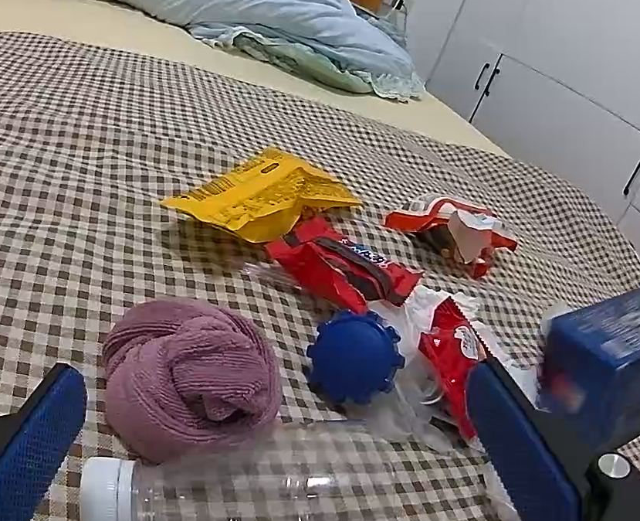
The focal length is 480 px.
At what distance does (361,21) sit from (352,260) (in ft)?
3.163

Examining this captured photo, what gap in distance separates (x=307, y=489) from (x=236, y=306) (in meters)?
0.121

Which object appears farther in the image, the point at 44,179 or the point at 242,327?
the point at 44,179

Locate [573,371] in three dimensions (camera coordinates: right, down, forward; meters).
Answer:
(0.133, 0.058, 0.218)

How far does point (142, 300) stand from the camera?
9.92 inches

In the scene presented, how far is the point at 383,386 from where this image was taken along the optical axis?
25.2 centimetres

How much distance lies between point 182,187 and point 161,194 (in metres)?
0.024

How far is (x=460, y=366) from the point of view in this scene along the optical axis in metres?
0.270

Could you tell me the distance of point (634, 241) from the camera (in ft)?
3.795

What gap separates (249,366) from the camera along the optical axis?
0.569 ft

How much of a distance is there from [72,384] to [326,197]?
32.0cm

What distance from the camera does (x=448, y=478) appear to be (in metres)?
0.237

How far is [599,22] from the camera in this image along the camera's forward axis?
126.5 centimetres

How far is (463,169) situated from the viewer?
0.800 meters

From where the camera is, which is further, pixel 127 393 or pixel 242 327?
pixel 242 327

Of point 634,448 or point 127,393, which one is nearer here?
point 127,393

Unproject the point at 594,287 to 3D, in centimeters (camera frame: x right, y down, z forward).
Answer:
(38.6, 4.3, 58.8)

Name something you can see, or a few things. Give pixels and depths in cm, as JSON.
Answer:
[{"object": "bottle", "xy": [249, 501], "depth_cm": 18.0}]
